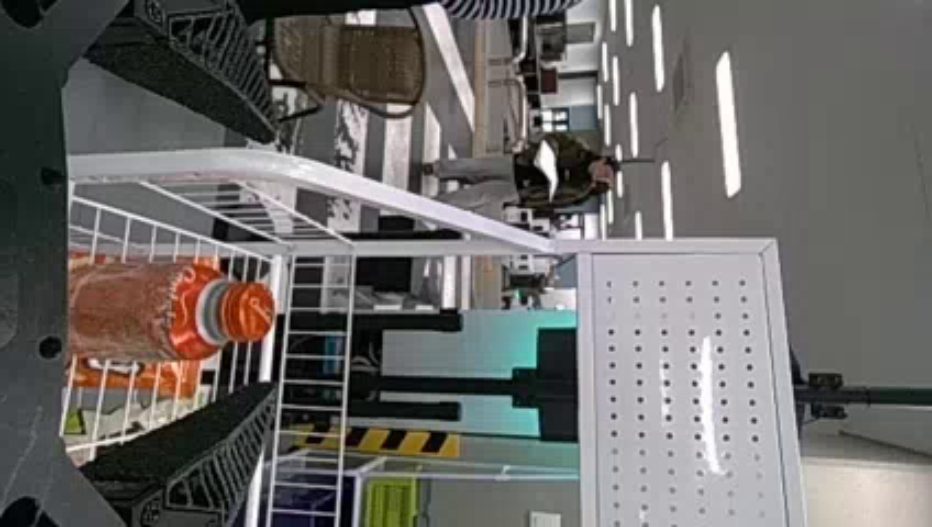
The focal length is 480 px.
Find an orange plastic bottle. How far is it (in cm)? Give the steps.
Location: (143, 310)
Edges: (171, 262), (171, 361)
Size in the image = 361 - 262 = 99 px
True size: about 6.2 cm
Depth = focal length * true size / size in the image = 480 * 6.2 / 99 = 30.1 cm
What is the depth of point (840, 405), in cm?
117.9
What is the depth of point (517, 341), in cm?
213.8
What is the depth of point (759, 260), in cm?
45.5
